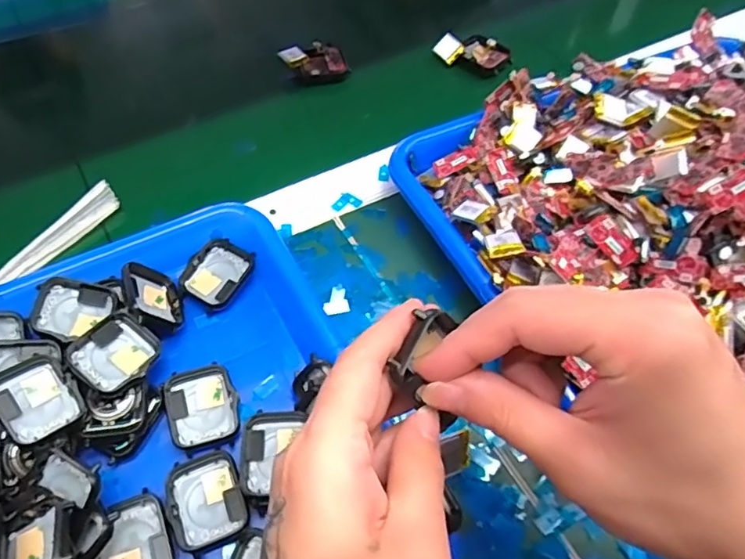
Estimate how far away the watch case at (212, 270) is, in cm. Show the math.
Endpoints: (235, 245), (196, 300)
Actual size ≈ 4.3 cm
Size in pixels = √((235 - 196)² + (300 - 245)²) = 67 px
Focal length ≈ 540 px
Depth = focal length · actual size / size in pixels = 540 · 4.3 / 67 = 34.7 cm
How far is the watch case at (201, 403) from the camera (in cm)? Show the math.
Endpoints: (190, 370), (211, 444)
Actual size ≈ 4.3 cm
Size in pixels = √((211 - 190)² + (444 - 370)²) = 77 px
Depth = focal length · actual size / size in pixels = 540 · 4.3 / 77 = 30.2 cm
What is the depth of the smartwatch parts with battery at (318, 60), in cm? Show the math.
Endpoints: (277, 53), (349, 72)
Actual size ≈ 6.5 cm
Size in pixels = √((349 - 277)² + (72 - 53)²) = 74 px
Depth = focal length · actual size / size in pixels = 540 · 6.5 / 74 = 47.4 cm
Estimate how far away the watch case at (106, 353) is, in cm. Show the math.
Endpoints: (80, 379), (149, 330)
Actual size ≈ 4.6 cm
Size in pixels = √((149 - 80)² + (379 - 330)²) = 85 px
Depth = focal length · actual size / size in pixels = 540 · 4.6 / 85 = 29.2 cm
